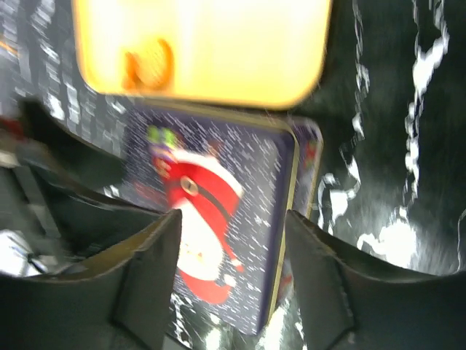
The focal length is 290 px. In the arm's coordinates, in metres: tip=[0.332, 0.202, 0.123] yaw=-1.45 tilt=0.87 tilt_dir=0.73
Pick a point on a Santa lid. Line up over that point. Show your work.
Santa lid: at (183, 156)
Spot straight below the gripper: (269, 197)
Offset right in the picture ≈ -0.076 m
Offset up in the picture ≈ 0.022 m
Picture right, in the arm's axes = (cos(yaw), sin(yaw)) = (cos(-1.45), sin(-1.45)) = (0.121, -0.993)
Picture up, in the arm's axes = (-sin(yaw), cos(yaw)) = (0.993, 0.121)
Move = offset right × picture right + offset up × picture up = -0.076 × (0.121, -0.993) + 0.022 × (0.993, 0.121) = (0.013, 0.078) m
New position = tip + move = (0.332, 0.202) + (0.013, 0.078) = (0.345, 0.280) m
Length of the move = √(0.013² + 0.078²) = 0.079 m
Lined up before the move (within 0.02 m)? 0.079 ≥ 0.02, so no
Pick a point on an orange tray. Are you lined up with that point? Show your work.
Orange tray: at (246, 52)
Spot straight below the gripper: (269, 197)
Offset right in the picture ≈ -0.057 m
Offset up in the picture ≈ 0.106 m
Picture right, in the arm's axes = (cos(yaw), sin(yaw)) = (cos(-1.45), sin(-1.45)) = (0.121, -0.993)
Picture up, in the arm's axes = (-sin(yaw), cos(yaw)) = (0.993, 0.121)
Move = offset right × picture right + offset up × picture up = -0.057 × (0.121, -0.993) + 0.106 × (0.993, 0.121) = (0.098, 0.069) m
New position = tip + move = (0.332, 0.202) + (0.098, 0.069) = (0.430, 0.271) m
Length of the move = √(0.098² + 0.069²) = 0.120 m
Lined up (within 0.02 m)? 0.120 ≥ 0.02, so no
